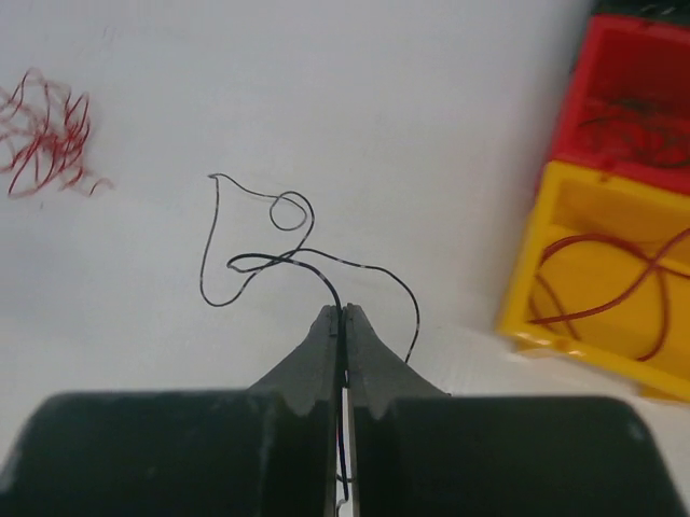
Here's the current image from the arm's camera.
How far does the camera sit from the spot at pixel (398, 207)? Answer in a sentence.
The spot at pixel (398, 207) lies at roughly 362 mm from the camera.
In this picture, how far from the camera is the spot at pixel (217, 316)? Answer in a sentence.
Relative to the camera, the spot at pixel (217, 316) sits at a depth of 358 mm.
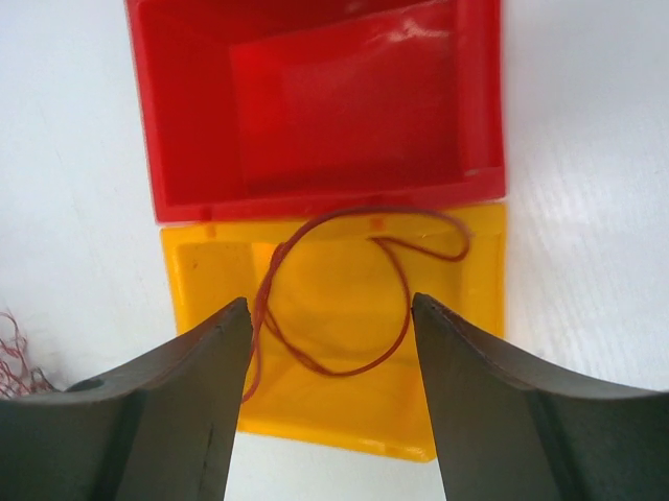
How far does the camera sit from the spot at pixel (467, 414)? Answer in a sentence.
The spot at pixel (467, 414) lies at roughly 91 mm from the camera.
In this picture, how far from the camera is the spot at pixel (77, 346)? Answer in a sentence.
Relative to the camera, the spot at pixel (77, 346) sits at a depth of 384 mm.
